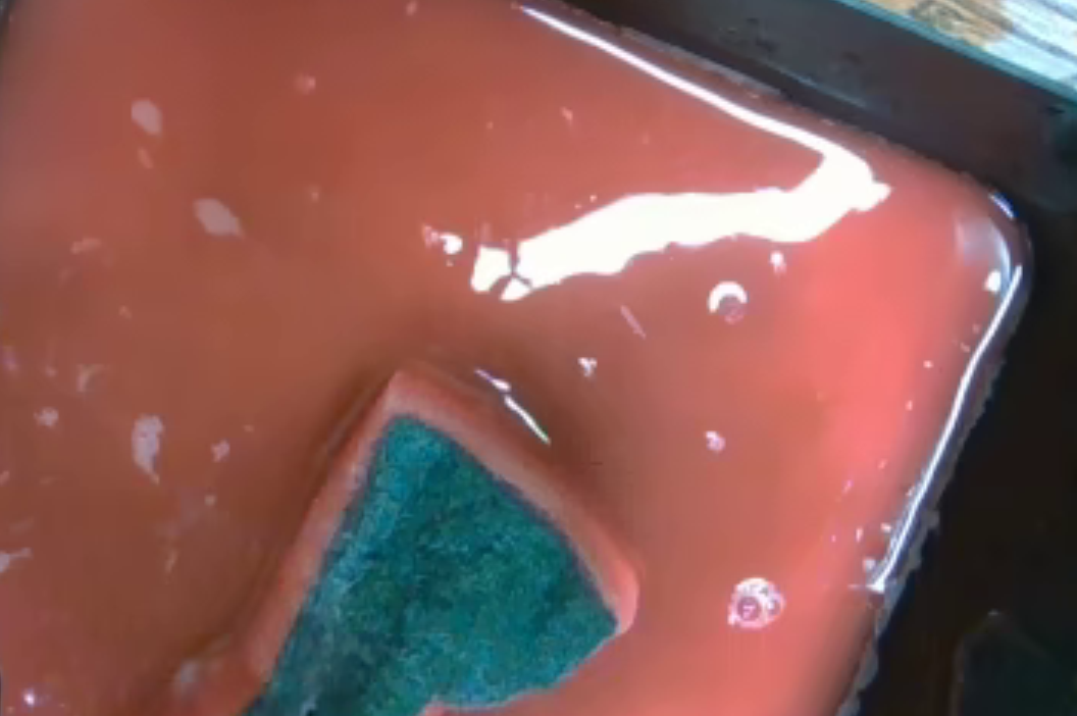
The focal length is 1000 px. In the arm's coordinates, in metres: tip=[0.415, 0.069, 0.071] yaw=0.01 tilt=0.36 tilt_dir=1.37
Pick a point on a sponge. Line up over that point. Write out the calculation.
Sponge: at (451, 595)
Spot straight below the gripper: (445, 515)
Gap right in the image ≈ 0.001 m
Gap up in the image ≈ -0.011 m
Image right, in the arm's axes = (cos(yaw), sin(yaw)) = (cos(0.01), sin(0.01)) = (1.000, 0.010)
Image up, in the arm's axes = (-sin(yaw), cos(yaw)) = (-0.010, 1.000)
Move = gap right × image right + gap up × image up = 0.001 × (1.000, 0.010) + (-0.011) × (-0.010, 1.000) = (0.001, -0.011) m
Target = tip + move = (0.415, 0.069) + (0.001, -0.011) = (0.416, 0.058) m
Length of the move = √(0.001² + (-0.011)²) = 0.011 m
Lined up already (within 0.02 m)? 0.011 < 0.02, so yes
